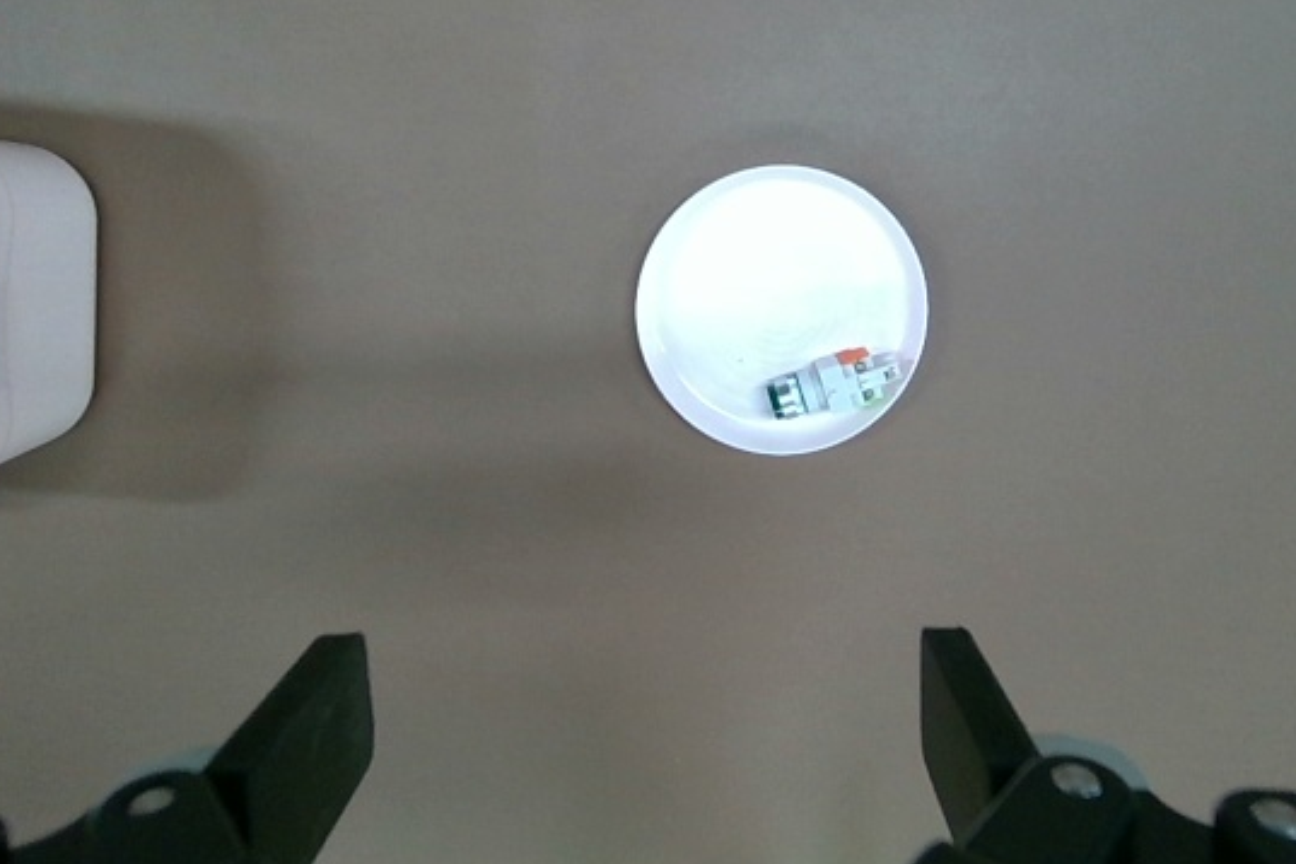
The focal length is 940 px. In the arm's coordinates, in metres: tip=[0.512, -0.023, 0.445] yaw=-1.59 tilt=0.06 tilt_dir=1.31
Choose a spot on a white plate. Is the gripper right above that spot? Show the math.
White plate: pixel (751, 269)
Spot straight below the gripper: (723, 330)
Gap right in the picture ~ 0.018 m
Gap up in the picture ~ 0.039 m
Picture right, in the arm's axes = (cos(yaw), sin(yaw)) = (cos(-1.59), sin(-1.59)) = (-0.019, -1.000)
Picture up, in the arm's axes = (-sin(yaw), cos(yaw)) = (1.000, -0.019)
Move = gap right * picture right + gap up * picture up = 0.018 * (-0.019, -1.000) + 0.039 * (1.000, -0.019) = (0.039, -0.019) m
Goal = tip + move = (0.512, -0.023) + (0.039, -0.019) = (0.551, -0.042) m
Distance to move = sqrt(0.039**2 + (-0.019)**2) = 0.043 m
Lined up (within 0.02 m)? 0.043 >= 0.02, so no
